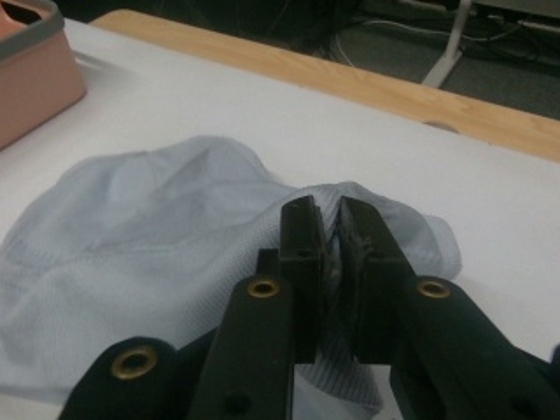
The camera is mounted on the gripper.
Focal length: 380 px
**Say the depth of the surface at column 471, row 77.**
1.510 meters

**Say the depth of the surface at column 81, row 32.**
0.529 meters

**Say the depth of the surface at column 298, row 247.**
0.084 meters

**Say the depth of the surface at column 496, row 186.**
0.311 meters

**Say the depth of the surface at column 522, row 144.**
0.372 meters

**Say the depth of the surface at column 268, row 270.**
0.091 meters

